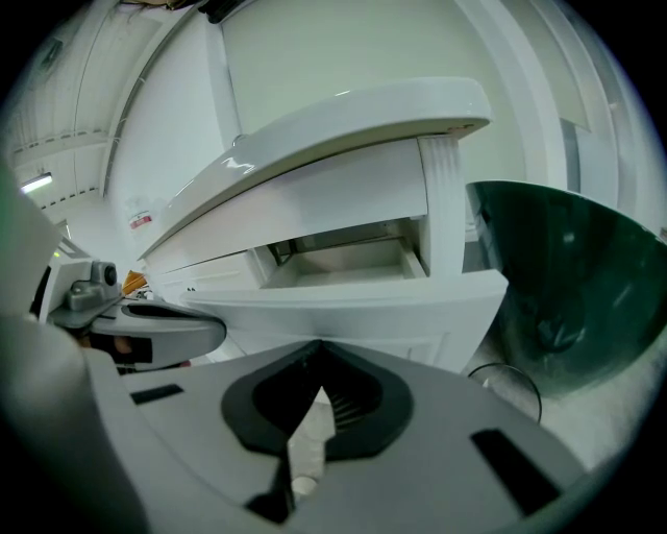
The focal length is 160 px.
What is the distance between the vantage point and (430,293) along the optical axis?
86mm

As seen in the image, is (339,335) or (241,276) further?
(241,276)

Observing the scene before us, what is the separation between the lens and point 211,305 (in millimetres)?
125

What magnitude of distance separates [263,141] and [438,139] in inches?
7.63

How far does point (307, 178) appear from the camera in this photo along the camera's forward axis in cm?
18.7

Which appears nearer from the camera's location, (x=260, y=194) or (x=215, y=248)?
(x=260, y=194)

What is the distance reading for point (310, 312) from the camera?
0.10 metres

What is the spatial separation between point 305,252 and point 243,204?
16.4 cm

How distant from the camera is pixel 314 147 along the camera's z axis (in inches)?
5.44

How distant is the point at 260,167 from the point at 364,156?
120 mm

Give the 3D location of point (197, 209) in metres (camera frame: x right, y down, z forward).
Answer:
(-0.220, -0.094, 0.207)

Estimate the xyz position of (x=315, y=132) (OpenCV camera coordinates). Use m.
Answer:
(-0.015, -0.129, 0.126)

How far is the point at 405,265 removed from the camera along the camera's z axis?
0.783ft

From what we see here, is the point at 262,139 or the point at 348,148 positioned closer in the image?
the point at 262,139

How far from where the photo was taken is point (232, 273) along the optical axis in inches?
11.56

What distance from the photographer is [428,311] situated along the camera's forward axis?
0.08 metres

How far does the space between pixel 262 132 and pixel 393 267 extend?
30.5cm

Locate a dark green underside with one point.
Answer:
(567, 282)
